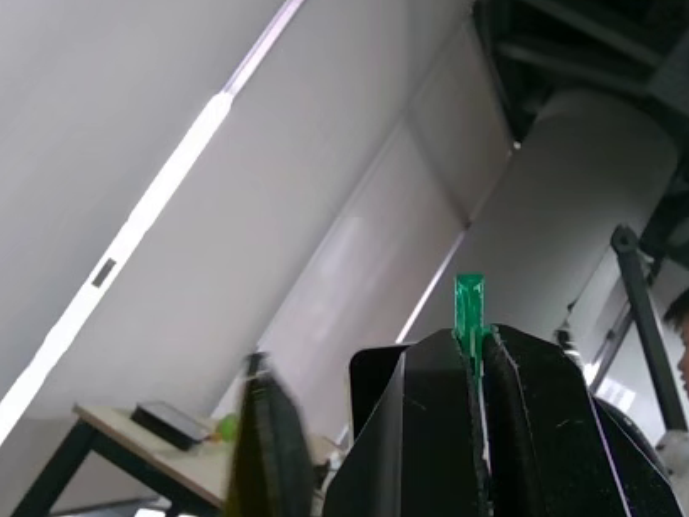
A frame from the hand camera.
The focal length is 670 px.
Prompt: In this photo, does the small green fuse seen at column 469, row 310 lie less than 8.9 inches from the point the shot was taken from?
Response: yes

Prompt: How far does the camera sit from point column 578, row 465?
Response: 2.4 inches

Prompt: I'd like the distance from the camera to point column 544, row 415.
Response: 2.6 inches

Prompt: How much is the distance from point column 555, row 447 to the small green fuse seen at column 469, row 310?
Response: 1.4 inches

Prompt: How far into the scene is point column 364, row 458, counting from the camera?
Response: 2.7 inches

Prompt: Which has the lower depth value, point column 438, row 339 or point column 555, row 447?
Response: point column 555, row 447

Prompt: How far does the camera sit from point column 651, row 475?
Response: 2.5 inches

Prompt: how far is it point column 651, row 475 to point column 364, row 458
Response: 1.2 inches

